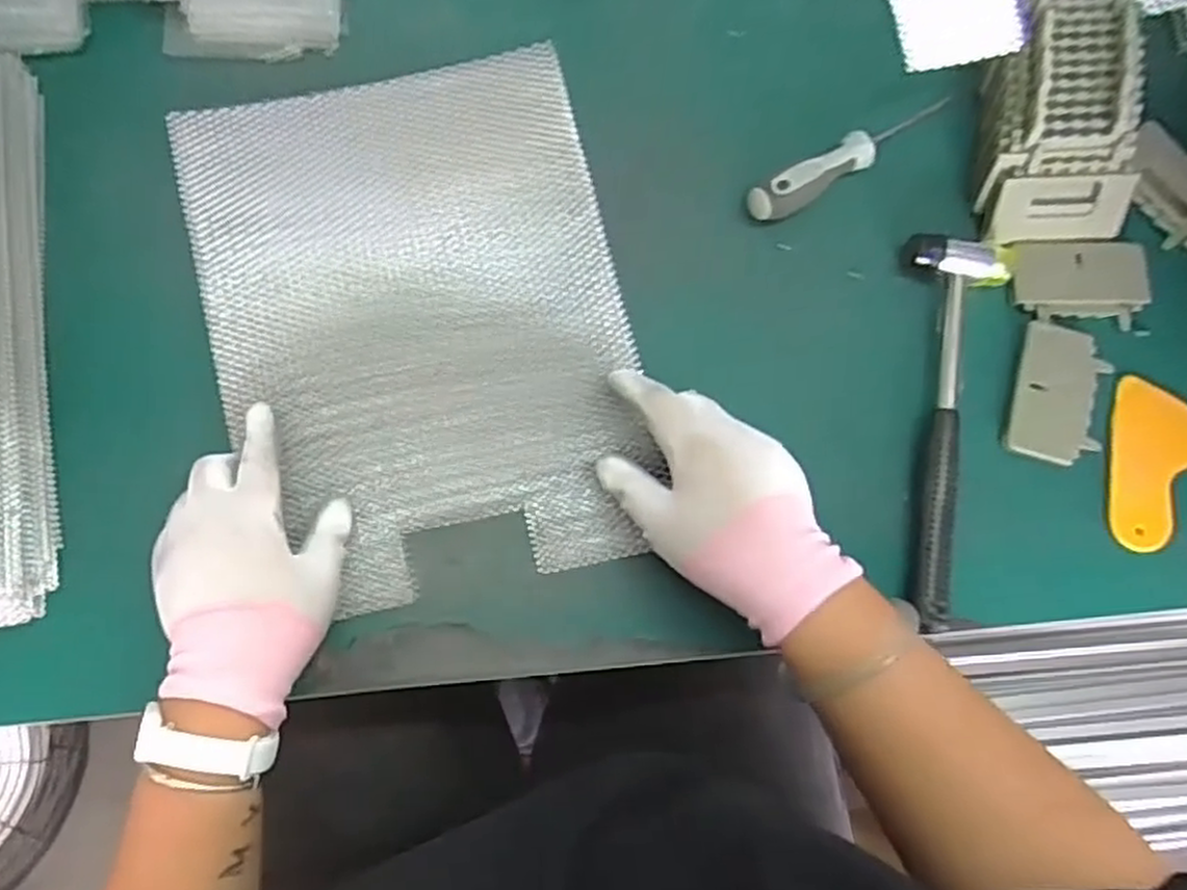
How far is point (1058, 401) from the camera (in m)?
0.486
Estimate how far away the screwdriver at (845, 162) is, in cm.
50.4
